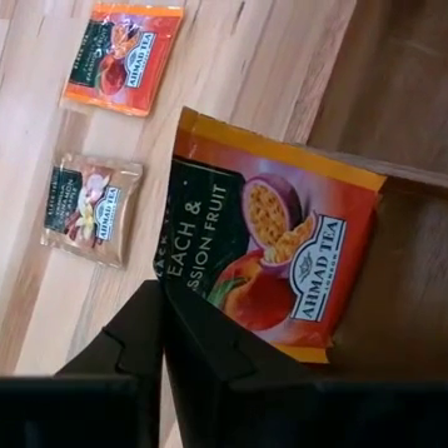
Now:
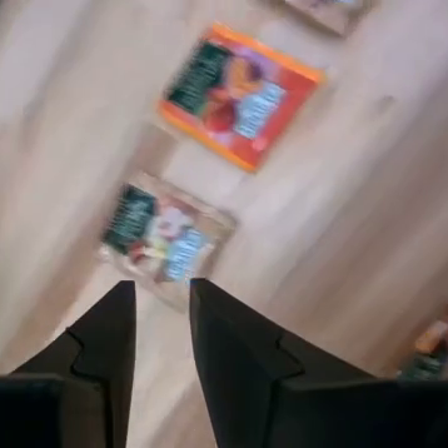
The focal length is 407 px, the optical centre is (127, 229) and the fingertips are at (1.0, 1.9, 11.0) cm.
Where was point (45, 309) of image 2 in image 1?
[18, 310]
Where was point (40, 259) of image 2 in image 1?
[6, 265]
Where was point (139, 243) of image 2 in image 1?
[73, 217]
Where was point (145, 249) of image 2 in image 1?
[78, 221]
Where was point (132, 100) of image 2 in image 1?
[48, 97]
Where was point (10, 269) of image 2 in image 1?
out of view
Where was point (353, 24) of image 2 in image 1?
out of view
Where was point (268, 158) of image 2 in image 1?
[158, 97]
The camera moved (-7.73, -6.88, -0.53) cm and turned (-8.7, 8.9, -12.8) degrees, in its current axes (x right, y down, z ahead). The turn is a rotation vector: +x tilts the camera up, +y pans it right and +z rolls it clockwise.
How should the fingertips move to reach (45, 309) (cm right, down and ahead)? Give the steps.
In image 1: (18, 310)
Lens distortion: small
With the camera's turn undone = (18, 310) rotated by (8.7, -8.9, 12.8) degrees = (-60, 216)
Parallax in x = -60 - 45 = -105 px
Pixels from centre = -60 - 127 = -187 px
Depth = (focal length × move right - pixels from centre × move ahead) / parallax = (407 × (-7.73) - (-187) × (-0.53)) / (-105) = (-3146.11 - 99.11) / (-105) = -3245.22 / (-105) = 30.9 cm
Right of the camera = (x - centre x) × depth / focal length = (45 - 127) × 30.9 / 407 = -6.2 cm
Down from the camera = (y - centre y) × depth / focal length = (309 - 229) × 30.9 / 407 = 6.1 cm
From the fingertips = (right, down, depth) - fingertips = (-6.2, 6.1, 30.9) - (1.0, 1.9, 11.0) = (-7.2, 4.2, 19.9) cm
Would the fingertips close on that exact spot? no
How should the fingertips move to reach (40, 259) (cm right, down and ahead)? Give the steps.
In image 1: (6, 265)
Lens distortion: small
With the camera's turn undone = (6, 265) rotated by (8.7, -8.9, 12.8) degrees = (-65, 167)
Parallax in x = -65 - 40 = -105 px
Pixels from centre = -65 - 127 = -192 px
Depth = (focal length × move right - pixels from centre × move ahead) / parallax = (407 × (-7.73) - (-192) × (-0.53)) / (-105) = (-3146.11 - 101.76) / (-105) = -3247.87 / (-105) = 30.9 cm
Right of the camera = (x - centre x) × depth / focal length = (40 - 127) × 30.9 / 407 = -6.6 cm
Down from the camera = (y - centre y) × depth / focal length = (259 - 229) × 30.9 / 407 = 2.3 cm
From the fingertips = (right, down, depth) - fingertips = (-6.6, 2.3, 30.9) - (1.0, 1.9, 11.0) = (-7.6, 0.4, 19.9) cm
Would the fingertips close on that exact spot? no
